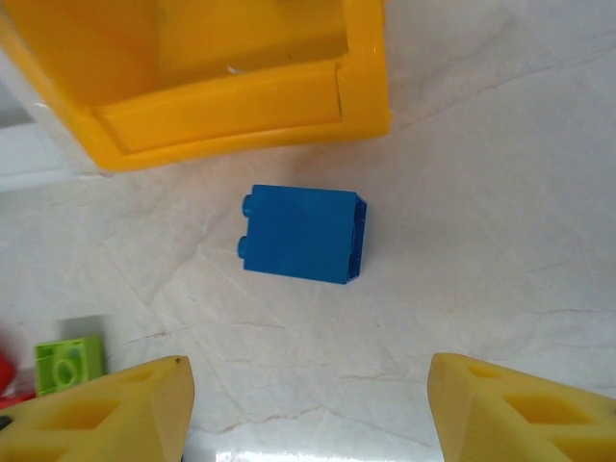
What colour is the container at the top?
The container at the top is yellow-orange.

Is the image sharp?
It is fairly soft and slightly blurry, especially towards the left edge.

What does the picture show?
A blue toy brick lies on its side on a pale marbled surface, with a yellow-orange container above it, a green brick and something red at the left, and two yellow gripper fingers at the bottom.

From where this photo was taken, how far away is the point at (281, 211)? Measure in mm.
~135 mm

i need the depth for the green brick at (69, 364)
Measure in mm.
~182 mm

Give the depth of the point at (279, 98) relative to the camera. Measure in mm.
~129 mm

The pale marbled worktop at (481, 192) — depth? Measure in mm.
~146 mm

